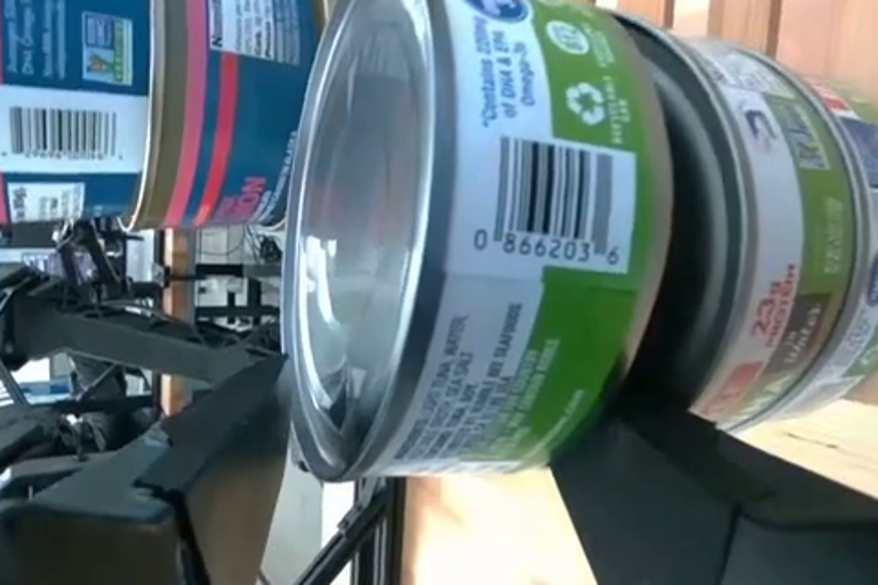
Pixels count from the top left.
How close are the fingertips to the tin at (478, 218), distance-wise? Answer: 4.9 centimeters
